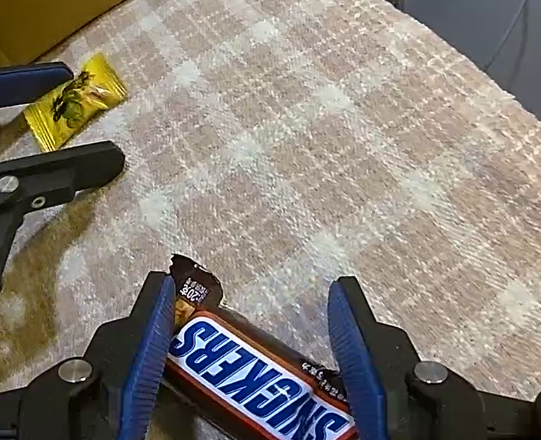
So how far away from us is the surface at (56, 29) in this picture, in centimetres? That's 19.9 cm.
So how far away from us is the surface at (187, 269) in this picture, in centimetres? That's 13.4 cm.
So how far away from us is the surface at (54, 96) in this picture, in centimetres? That's 18.0 cm.
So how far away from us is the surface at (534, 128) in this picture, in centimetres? That's 14.2 cm.
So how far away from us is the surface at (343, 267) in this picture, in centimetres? That's 13.6 cm.
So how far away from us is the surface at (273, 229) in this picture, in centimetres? That's 14.6 cm.
